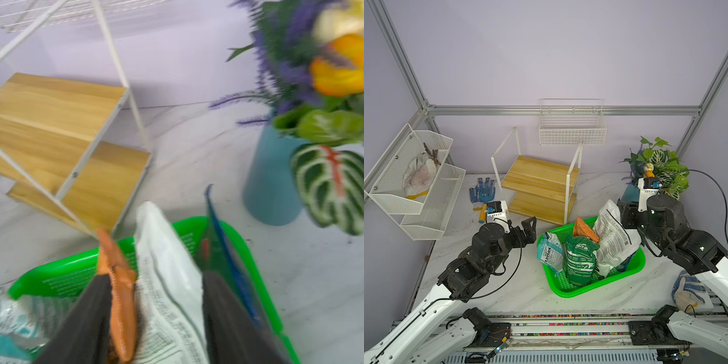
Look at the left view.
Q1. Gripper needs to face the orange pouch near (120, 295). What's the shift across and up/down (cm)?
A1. left by 3.9 cm, down by 16.8 cm

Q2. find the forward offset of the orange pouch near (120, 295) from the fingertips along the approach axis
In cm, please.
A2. about 10.8 cm

